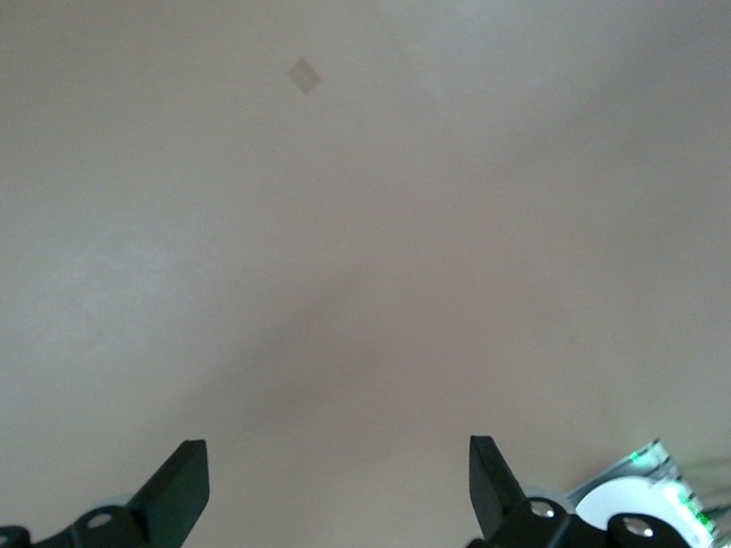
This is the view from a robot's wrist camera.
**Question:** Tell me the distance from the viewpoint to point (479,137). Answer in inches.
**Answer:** Point (479,137) sits about 18.7 in away.

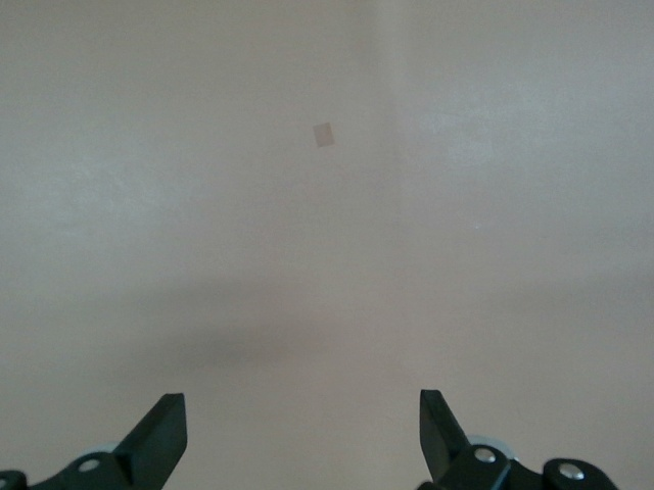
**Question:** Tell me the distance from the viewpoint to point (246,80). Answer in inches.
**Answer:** Point (246,80) sits about 20.8 in away.

